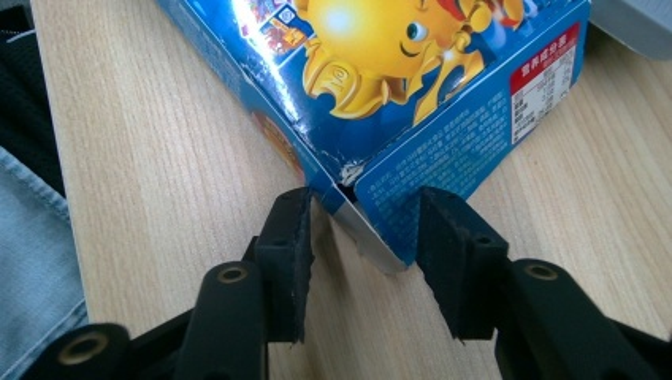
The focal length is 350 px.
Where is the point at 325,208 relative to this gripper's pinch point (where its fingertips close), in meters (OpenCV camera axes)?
(-0.012, -0.001, -0.010)

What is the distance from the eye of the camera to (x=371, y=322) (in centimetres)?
10.8

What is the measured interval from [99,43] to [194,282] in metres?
0.090

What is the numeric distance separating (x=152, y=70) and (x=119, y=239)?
5.9 cm

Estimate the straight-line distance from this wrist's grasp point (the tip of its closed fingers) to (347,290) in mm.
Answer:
26

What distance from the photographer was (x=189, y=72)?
12.0 centimetres

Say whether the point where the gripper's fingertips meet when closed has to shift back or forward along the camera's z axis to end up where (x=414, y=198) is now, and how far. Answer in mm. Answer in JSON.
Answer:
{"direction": "back", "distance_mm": 24}

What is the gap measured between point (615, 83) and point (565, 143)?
3.5 centimetres

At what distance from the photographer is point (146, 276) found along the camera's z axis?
0.346ft

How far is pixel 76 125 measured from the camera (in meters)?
0.113

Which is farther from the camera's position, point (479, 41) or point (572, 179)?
point (572, 179)

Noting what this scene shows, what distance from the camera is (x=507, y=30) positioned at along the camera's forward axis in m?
0.102

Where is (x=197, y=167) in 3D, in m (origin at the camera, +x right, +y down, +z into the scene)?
(-0.046, -0.007, 0.114)

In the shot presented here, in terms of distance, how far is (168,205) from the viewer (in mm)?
110

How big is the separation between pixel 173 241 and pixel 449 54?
10.0 cm

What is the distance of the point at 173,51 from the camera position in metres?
0.121

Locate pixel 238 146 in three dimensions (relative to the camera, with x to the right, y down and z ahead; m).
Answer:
(-0.033, -0.015, 0.116)

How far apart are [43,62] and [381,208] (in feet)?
0.410

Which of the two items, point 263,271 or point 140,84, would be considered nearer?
point 263,271

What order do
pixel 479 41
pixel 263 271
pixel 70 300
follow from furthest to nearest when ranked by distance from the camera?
pixel 70 300, pixel 479 41, pixel 263 271

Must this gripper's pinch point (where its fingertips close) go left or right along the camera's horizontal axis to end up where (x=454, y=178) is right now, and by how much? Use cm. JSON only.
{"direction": "right", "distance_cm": 2.4}

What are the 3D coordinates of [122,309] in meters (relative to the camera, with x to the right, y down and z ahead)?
(-0.064, 0.036, 0.103)

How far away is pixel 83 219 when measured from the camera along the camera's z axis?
0.107m

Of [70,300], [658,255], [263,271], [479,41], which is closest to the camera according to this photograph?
[263,271]

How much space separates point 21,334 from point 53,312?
0.42 inches

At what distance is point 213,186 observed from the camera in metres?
0.113
